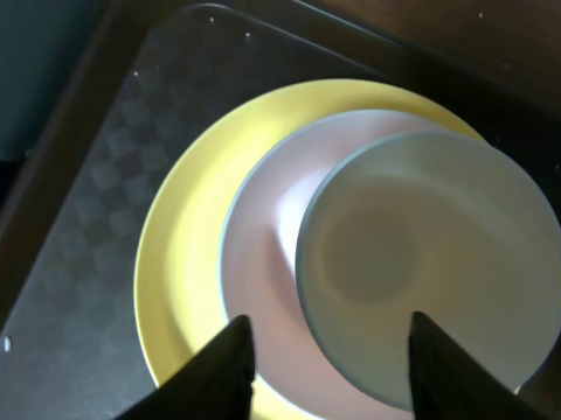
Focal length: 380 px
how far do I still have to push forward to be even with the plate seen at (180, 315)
0.07 m
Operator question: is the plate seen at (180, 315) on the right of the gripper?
no
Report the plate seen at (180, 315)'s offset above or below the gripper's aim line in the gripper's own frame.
0.05 m down
